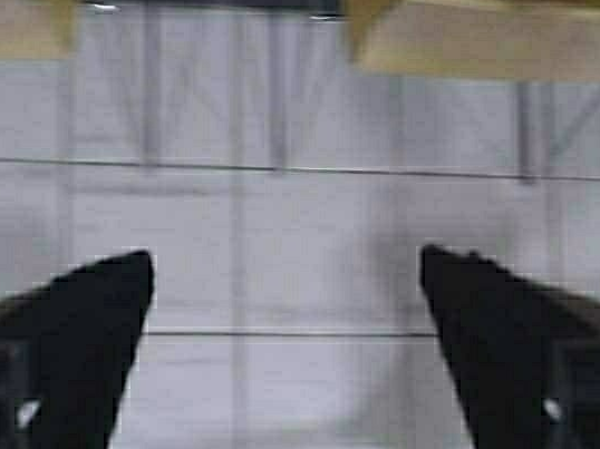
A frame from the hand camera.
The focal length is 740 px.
(1) Give me the range from the camera to the spot at 177,447. [meters] Reply in plain English.
Solution: Measured from the camera, the spot at 177,447 is 1.18 m away.
(2) Where along the depth axis is the spot at 306,71, counting from the camera? [meters] Reply in plain English.
Solution: The camera is separated from the spot at 306,71 by 1.24 m.
(3) How much distance separates the camera from the spot at 233,396? [meters] Reply in plain English.
Solution: The depth of the spot at 233,396 is 1.20 m.
(4) Q: distance between the spot at 177,447 and the spot at 233,396? [meters] Reply in plain English.
Solution: A straight line from the spot at 177,447 to the spot at 233,396 would be 0.12 m long.
(5) Distance between the spot at 306,71 and the spot at 404,263 please
[meters] Reply in plain English.
Solution: The segment joining the spot at 306,71 and the spot at 404,263 has a length of 0.36 m.
